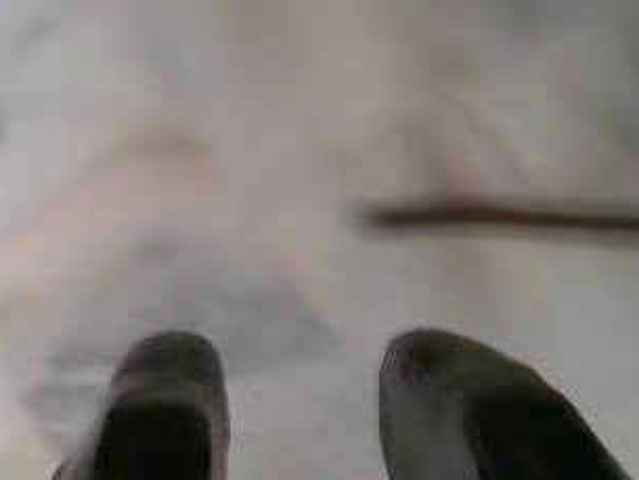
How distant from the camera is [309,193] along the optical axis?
80.6 centimetres

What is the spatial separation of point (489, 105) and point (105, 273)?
39.0 centimetres

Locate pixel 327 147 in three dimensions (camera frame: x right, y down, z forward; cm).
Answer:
(0.6, -8.5, 81.7)

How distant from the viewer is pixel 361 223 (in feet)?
2.63

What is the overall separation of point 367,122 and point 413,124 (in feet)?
0.14

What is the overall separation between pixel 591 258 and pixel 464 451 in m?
0.77

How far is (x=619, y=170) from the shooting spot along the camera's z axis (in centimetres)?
82.6

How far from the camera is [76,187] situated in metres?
0.80

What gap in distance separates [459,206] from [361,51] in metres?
0.17

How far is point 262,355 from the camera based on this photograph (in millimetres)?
760

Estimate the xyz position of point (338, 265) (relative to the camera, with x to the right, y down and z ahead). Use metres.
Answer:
(0.016, 0.025, 0.790)

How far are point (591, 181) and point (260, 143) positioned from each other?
0.30 m

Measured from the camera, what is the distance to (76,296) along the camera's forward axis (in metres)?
0.77

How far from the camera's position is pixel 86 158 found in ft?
2.64

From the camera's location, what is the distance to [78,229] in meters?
0.79

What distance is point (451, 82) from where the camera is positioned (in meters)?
0.83

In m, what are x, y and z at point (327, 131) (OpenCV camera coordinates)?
(0.006, -0.101, 0.820)
